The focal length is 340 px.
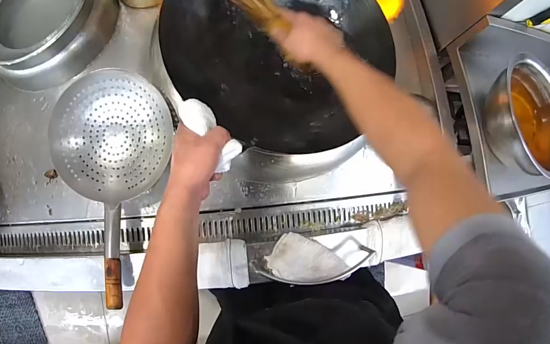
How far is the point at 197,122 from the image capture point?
45.4 cm

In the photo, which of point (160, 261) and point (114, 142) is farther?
point (114, 142)

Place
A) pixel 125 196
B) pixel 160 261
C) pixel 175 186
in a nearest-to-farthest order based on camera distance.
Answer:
pixel 160 261 < pixel 175 186 < pixel 125 196

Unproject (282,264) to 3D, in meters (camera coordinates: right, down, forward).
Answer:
(0.014, 0.168, 0.606)

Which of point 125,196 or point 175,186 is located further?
point 125,196

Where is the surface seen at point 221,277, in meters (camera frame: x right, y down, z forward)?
(-0.101, 0.202, 0.629)

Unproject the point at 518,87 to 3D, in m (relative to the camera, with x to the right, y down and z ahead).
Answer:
(0.626, -0.212, 0.687)

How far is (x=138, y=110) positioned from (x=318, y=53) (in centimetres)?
37.0

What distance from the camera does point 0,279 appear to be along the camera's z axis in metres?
0.55

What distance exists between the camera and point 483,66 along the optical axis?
75.0 centimetres

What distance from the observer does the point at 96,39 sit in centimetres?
65.6

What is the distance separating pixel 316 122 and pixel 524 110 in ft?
1.79

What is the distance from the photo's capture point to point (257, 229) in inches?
28.72

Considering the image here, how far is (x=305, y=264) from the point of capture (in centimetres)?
63.8

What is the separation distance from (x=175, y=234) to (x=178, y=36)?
345 millimetres

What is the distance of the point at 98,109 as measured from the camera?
0.62m

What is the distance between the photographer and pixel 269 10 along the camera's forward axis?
1.911ft

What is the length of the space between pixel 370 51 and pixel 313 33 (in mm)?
196

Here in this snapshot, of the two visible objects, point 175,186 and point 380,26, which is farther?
point 380,26

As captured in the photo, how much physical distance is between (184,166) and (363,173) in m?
1.10

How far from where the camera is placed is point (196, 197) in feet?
1.39

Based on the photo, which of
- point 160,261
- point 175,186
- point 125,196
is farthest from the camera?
point 125,196

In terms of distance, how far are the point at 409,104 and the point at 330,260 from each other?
35.3 centimetres
